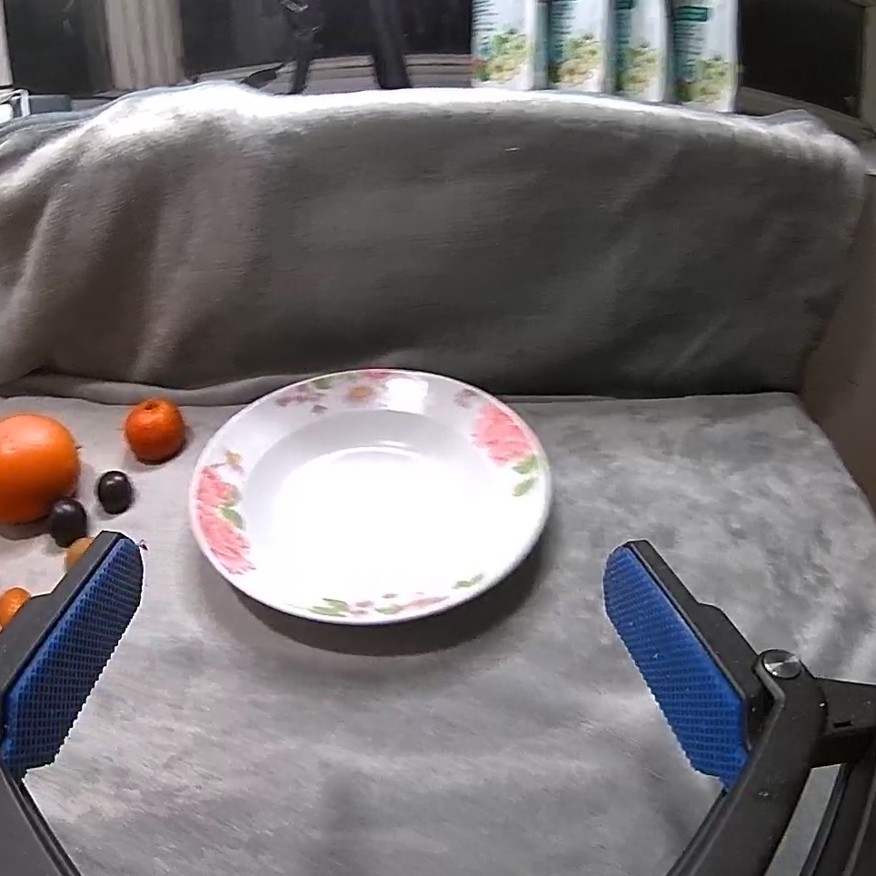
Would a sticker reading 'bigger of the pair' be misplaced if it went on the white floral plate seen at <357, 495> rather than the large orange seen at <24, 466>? No
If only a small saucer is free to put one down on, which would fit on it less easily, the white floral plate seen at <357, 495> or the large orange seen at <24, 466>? The white floral plate
